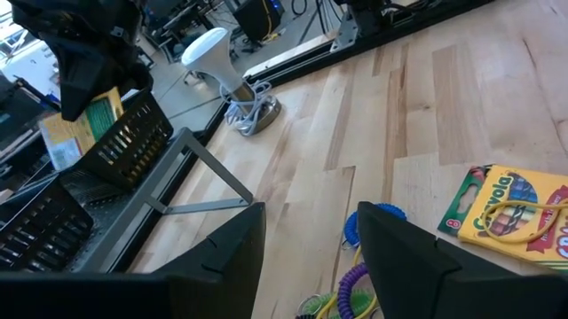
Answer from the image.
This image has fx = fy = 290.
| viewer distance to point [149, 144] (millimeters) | 291 |
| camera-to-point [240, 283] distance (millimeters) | 69 |
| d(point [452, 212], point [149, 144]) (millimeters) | 287 |
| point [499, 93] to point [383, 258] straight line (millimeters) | 297 |
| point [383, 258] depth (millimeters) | 84 |
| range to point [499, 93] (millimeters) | 291 |
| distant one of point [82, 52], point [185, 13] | point [185, 13] |
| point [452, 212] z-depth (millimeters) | 234 |
